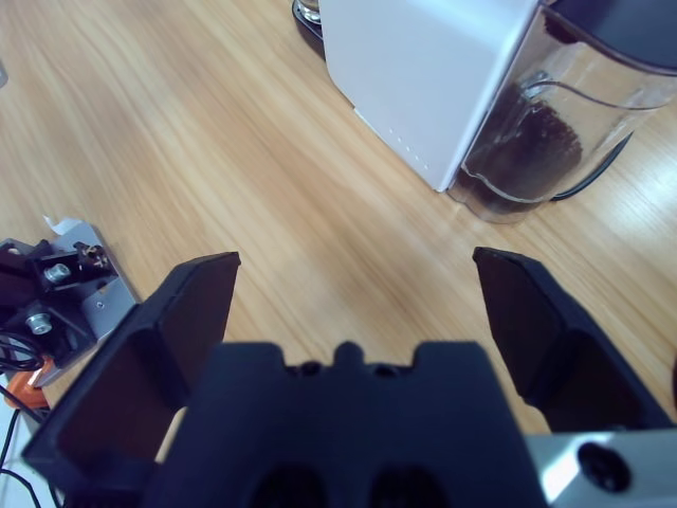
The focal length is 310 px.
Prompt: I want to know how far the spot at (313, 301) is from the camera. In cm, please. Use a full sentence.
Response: The spot at (313, 301) has a depth from the camera of 26.8 cm.

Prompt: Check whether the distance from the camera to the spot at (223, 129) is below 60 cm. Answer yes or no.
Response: yes

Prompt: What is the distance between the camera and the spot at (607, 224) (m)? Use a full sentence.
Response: The z-distance from the camera to the spot at (607, 224) is 0.274 m.

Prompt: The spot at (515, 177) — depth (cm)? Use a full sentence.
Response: The camera sees the spot at (515, 177) at a depth of 21.7 cm.

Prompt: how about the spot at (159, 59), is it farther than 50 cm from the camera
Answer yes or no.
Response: no

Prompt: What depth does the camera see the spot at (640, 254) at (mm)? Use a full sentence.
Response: From where the picture was taken, the spot at (640, 254) is about 265 mm away.

